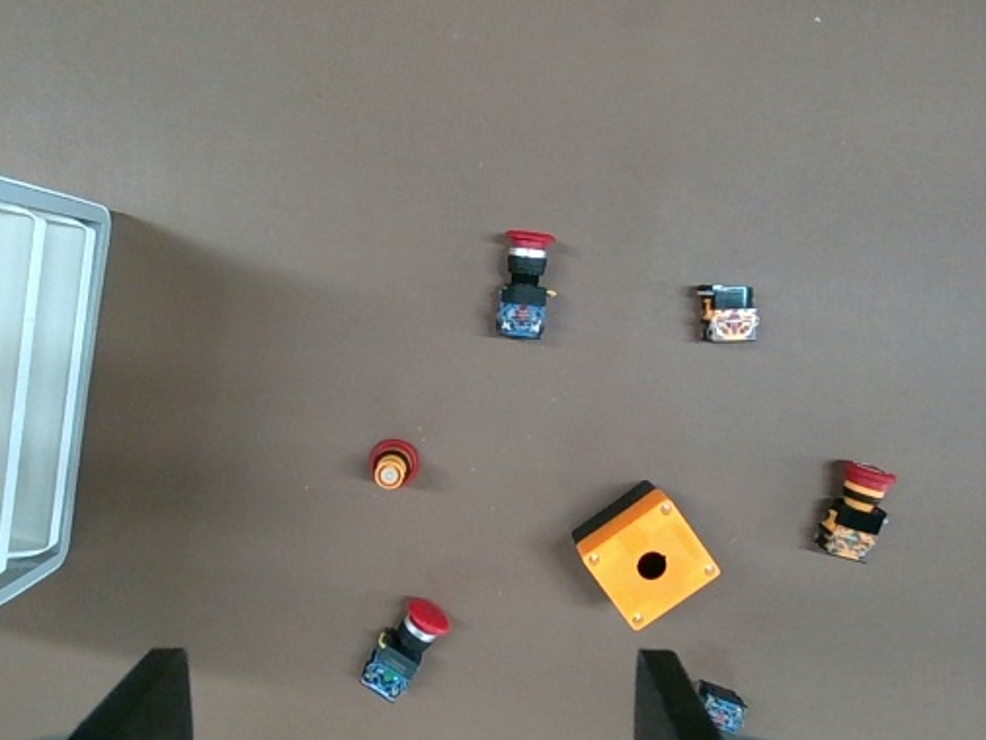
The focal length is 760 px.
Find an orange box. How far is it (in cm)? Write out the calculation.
Pixel: (637, 545)
Opposite edges: (610, 506), (678, 602)
Size in pixels = √((678 - 610)² + (602 - 506)²) = 118 px
True size ≈ 8.8 cm
Distance = focal length × true size / size in pixels = 760 × 8.8 / 118 = 56.7 cm
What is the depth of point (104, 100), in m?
0.56
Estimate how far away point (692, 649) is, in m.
0.63
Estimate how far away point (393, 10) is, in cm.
55.9
